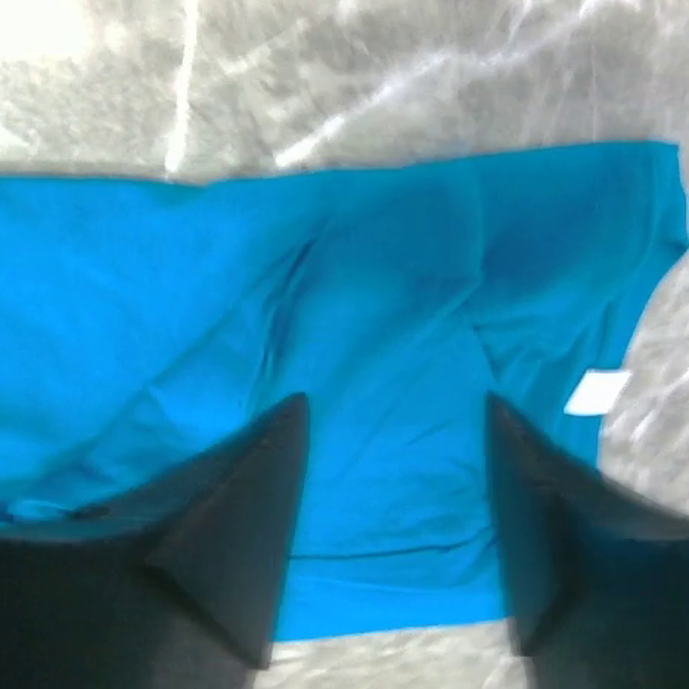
Q: Is the gripper located right or left of the cloth at (118, 322) in the camera view?
A: Right
Q: State whether the gripper appears to the left or right of the white label in the photo.
A: Left
